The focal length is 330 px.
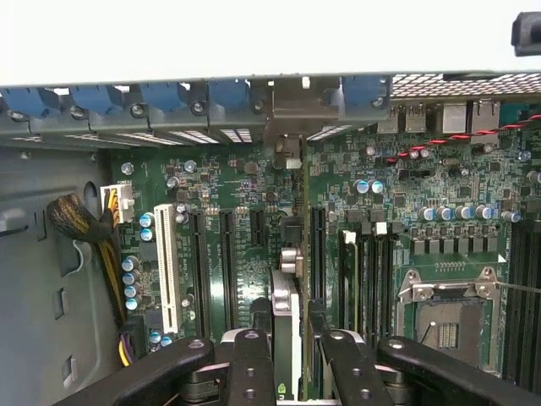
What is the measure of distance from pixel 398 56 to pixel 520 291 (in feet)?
0.806

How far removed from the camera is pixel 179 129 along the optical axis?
0.120 metres

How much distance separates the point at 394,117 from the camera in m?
0.207

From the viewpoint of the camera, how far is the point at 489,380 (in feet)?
0.269

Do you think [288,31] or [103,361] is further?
[103,361]

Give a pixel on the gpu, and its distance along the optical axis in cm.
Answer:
(285,331), 13.2 cm

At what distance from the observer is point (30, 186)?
0.152 meters

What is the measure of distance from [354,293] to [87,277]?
0.562 ft

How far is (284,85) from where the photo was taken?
11.1cm

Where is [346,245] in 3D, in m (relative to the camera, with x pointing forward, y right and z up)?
(0.217, 0.050, -0.025)

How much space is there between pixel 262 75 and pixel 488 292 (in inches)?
9.59

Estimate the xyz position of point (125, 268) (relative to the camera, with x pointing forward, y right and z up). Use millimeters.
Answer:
(222, -96, -41)

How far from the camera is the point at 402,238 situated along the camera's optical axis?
23.3cm

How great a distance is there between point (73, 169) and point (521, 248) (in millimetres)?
300

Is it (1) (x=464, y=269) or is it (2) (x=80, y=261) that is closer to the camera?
(2) (x=80, y=261)

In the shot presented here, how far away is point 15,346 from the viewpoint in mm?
140

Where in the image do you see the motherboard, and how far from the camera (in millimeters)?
(254, 211), 219 millimeters

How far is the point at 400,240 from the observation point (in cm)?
23.3

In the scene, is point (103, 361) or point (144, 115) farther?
point (103, 361)
